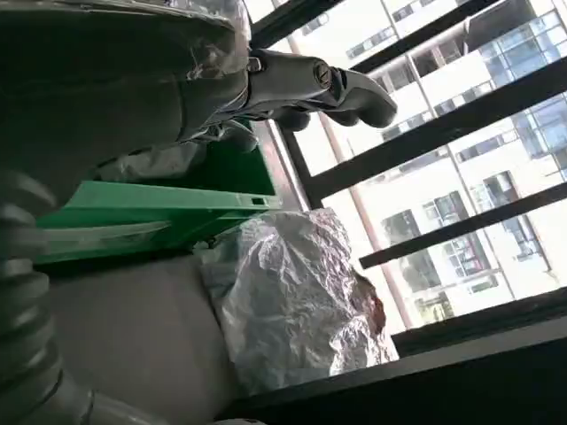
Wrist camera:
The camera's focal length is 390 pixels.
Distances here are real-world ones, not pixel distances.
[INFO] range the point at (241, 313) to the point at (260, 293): 0.035 metres.
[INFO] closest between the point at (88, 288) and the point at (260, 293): The point at (88, 288).
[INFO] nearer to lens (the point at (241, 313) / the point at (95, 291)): The point at (95, 291).
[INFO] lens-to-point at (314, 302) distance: 0.453 metres.
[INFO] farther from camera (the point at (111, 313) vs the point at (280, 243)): The point at (280, 243).
